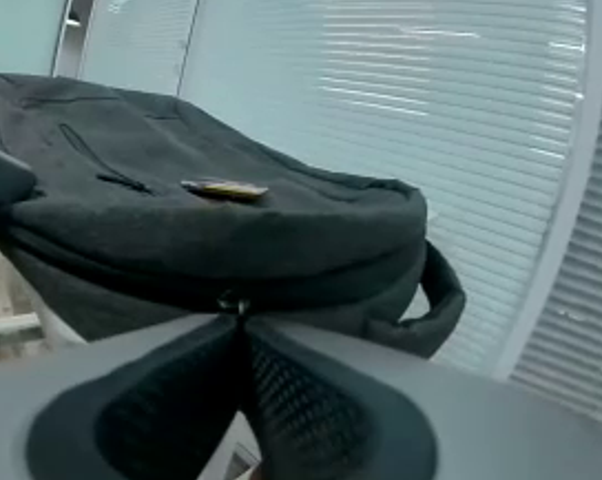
The surface at column 488, row 18 has a depth from the camera of 51.1 cm.
The camera is separated from the surface at column 392, row 23 by 60.9 cm.
The surface at column 339, row 149 has a depth from the camera of 73.0 cm.
